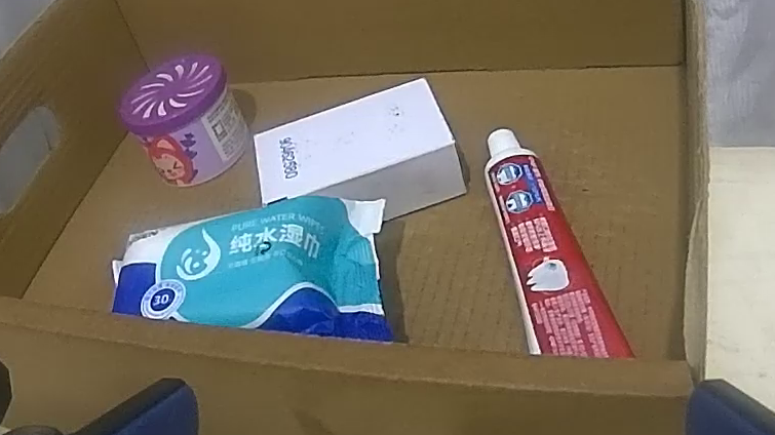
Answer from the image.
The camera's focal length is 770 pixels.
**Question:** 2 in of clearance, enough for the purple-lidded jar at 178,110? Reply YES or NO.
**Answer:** NO

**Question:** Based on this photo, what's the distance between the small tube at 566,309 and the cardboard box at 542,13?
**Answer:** around 8 in

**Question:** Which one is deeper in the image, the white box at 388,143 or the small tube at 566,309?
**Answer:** the white box

